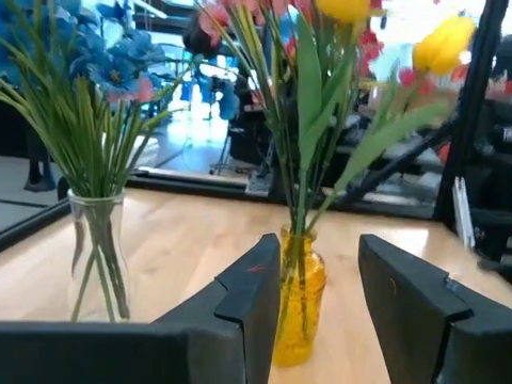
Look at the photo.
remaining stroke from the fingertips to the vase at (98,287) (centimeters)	17.4
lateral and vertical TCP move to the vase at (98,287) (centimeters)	18.7 to the left; 13.4 down
